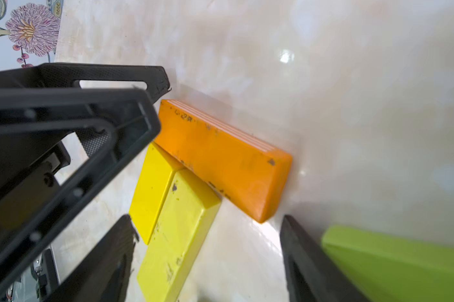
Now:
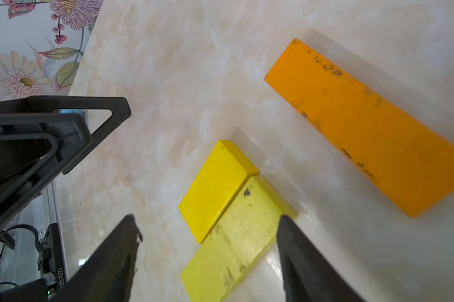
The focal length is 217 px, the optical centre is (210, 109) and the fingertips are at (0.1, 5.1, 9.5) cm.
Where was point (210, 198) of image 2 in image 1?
[150, 199]
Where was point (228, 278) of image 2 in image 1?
[169, 272]
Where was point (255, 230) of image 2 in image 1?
[183, 222]
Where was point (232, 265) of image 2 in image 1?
[171, 260]
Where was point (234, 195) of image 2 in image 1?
[166, 192]
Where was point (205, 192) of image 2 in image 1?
[145, 194]
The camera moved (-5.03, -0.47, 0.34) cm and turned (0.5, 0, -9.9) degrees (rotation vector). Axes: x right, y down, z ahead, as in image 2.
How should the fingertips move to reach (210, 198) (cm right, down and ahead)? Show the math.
Same point in image 1: (150, 199)
Lens distortion: small
Corrected for the turn = (150, 199) rotated by (-0.5, 0, 9.9) degrees = (135, 190)
Parallax in x = 135 − 210 = -75 px
Pixels from centre = 135 − 210 = -75 px
Depth = (focal length × move right − pixels from centre × move ahead) ÷ parallax = (217 × (-5.03) − (-75) × 0.34) ÷ (-75) = (-1091.51 − (-25.5)) ÷ (-75) = -1066.01 ÷ (-75) = 14.2 cm
Right of the camera ≈ 0.0 cm
Down from the camera ≈ 5.4 cm
From the fingertips = (right, down, depth) − fingertips = (0.0, 5.4, 14.2) − (0.1, 5.1, 9.5) = (-0.1, 0.3, 4.7) cm
Between the fingers? no
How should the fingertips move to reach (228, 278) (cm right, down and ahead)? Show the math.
Same point in image 1: (169, 272)
Lens distortion: small
Corrected for the turn = (169, 272) rotated by (-0.5, 0, 9.9) degrees = (141, 265)
Parallax in x = 141 − 228 = -87 px
Pixels from centre = 141 − 210 = -69 px
Depth = (focal length × move right − pixels from centre × move ahead) ÷ parallax = (217 × (-5.03) − (-69) × 0.34) ÷ (-87) = (-1091.51 − (-23.46)) ÷ (-87) = -1068.05 ÷ (-87) = 12.3 cm
Right of the camera ≈ 1.0 cm
Down from the camera ≈ 8.9 cm
From the fingertips = (right, down, depth) − fingertips = (1.0, 8.9, 12.3) − (0.1, 5.1, 9.5) = (0.9, 3.8, 2.8) cm
Between the fingers? no
